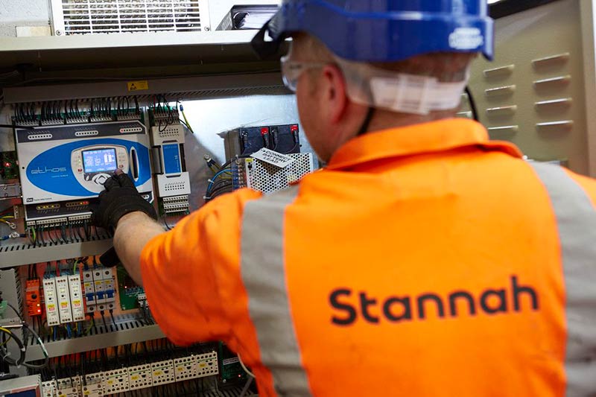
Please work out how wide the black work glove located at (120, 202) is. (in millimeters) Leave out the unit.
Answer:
85
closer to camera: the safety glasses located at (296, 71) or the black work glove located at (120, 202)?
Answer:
safety glasses
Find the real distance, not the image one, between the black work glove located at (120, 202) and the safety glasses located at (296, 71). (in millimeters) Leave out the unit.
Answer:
505
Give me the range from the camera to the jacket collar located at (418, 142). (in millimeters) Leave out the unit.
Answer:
934
